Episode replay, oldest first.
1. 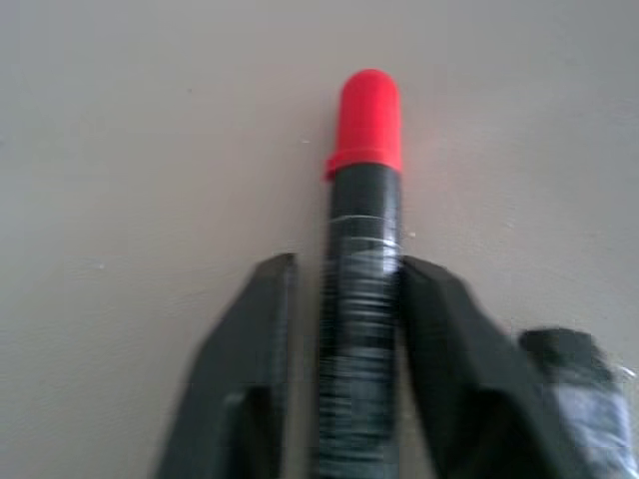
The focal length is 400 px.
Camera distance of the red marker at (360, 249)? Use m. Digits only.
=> 0.086
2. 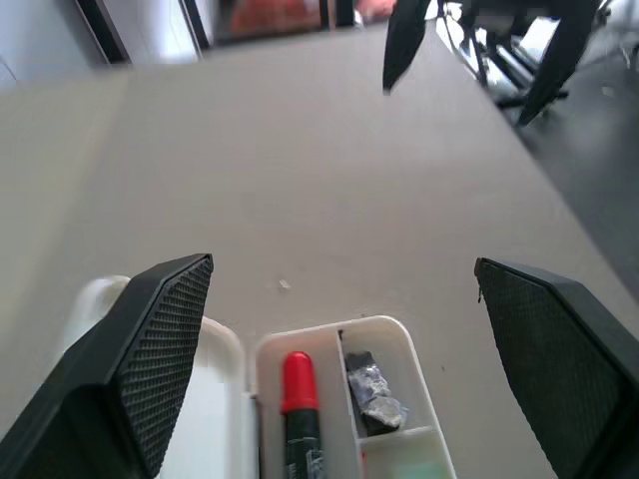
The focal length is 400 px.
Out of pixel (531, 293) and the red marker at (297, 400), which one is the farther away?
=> red marker at (297, 400)
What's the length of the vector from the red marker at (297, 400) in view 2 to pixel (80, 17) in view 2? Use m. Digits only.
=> 1.245
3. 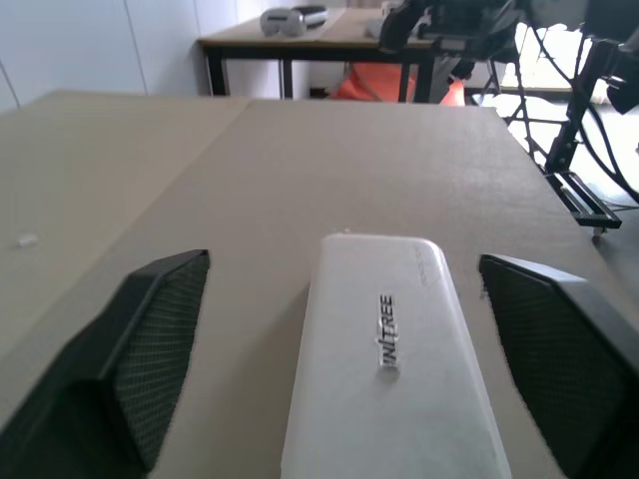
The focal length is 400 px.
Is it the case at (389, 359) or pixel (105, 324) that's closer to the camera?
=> pixel (105, 324)
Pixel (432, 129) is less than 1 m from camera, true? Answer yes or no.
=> yes
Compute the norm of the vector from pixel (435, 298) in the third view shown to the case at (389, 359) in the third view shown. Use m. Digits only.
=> 0.050
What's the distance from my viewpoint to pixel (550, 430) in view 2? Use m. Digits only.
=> 0.072
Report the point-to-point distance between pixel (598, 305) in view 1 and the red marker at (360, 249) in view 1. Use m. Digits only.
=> 0.060
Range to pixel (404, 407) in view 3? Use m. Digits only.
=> 0.136
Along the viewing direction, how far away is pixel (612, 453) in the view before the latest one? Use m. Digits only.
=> 0.060
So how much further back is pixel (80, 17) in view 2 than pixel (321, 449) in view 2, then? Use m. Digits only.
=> 0.842
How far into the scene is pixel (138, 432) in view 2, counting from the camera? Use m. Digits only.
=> 0.063
